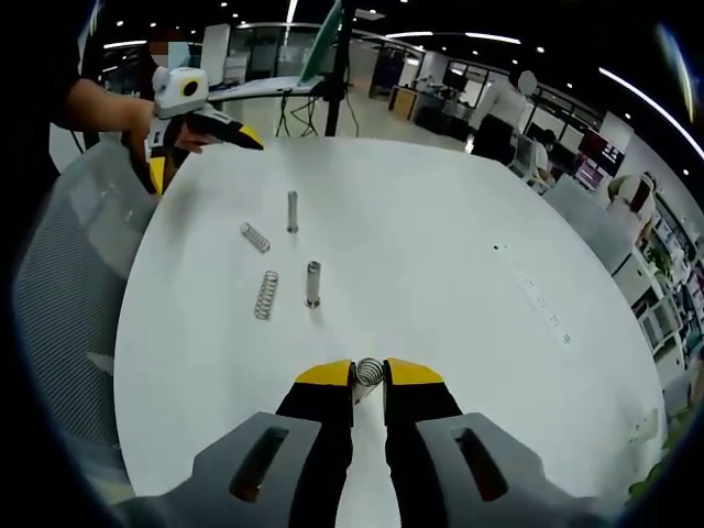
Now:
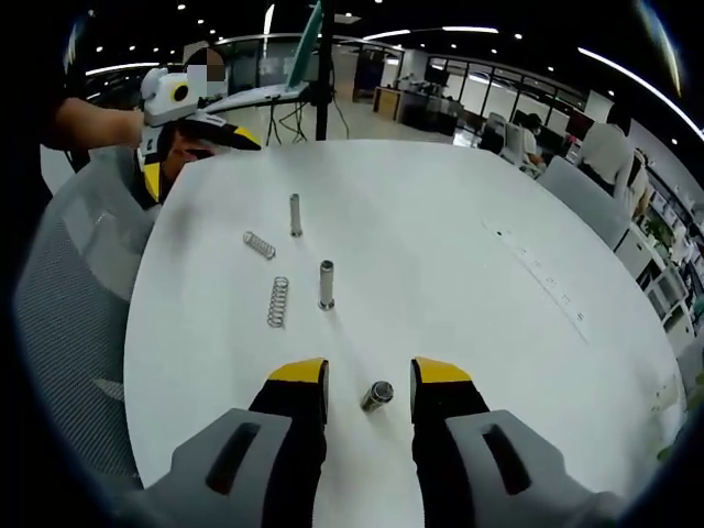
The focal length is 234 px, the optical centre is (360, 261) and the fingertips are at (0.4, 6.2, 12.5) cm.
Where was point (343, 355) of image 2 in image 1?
[324, 353]
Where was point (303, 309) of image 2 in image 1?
[289, 304]
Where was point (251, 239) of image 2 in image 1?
[248, 230]
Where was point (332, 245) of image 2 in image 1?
[326, 243]
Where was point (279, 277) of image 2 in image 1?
[270, 271]
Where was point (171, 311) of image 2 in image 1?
[165, 296]
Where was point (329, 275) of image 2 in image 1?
[315, 275]
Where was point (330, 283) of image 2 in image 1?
[317, 282]
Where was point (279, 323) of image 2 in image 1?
[265, 316]
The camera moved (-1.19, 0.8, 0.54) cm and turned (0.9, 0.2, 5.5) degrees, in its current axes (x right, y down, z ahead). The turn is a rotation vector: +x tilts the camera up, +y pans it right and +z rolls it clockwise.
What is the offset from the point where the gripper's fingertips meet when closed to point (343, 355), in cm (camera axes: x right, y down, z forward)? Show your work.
In image 1: (324, 353)
Lens distortion: too large to triangulate
Depth ≈ 19.5 cm
Right of the camera ≈ -1.5 cm
Down from the camera ≈ 8.4 cm
From the fingertips = (right, down, depth) − fingertips = (-1.5, 8.4, 19.5) − (0.4, 6.2, 12.5) = (-1.9, 2.2, 7.0) cm
Between the fingers? no
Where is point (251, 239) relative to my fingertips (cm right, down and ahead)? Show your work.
In image 1: (248, 230)
Lens distortion: small
Without the rotation = (248, 230) rotated by (-0.9, -0.2, -5.5) degrees = (245, 245)
Disparity in x = 245 − 251 = -6 px, too small to triangulate
Depth ≈ 27.5 cm
Right of the camera ≈ -13.9 cm
Down from the camera ≈ -2.8 cm
From the fingertips = (right, down, depth) − fingertips = (-13.9, -2.8, 27.5) − (0.4, 6.2, 12.5) = (-14.3, -9.0, 15.0) cm
Between the fingers? no
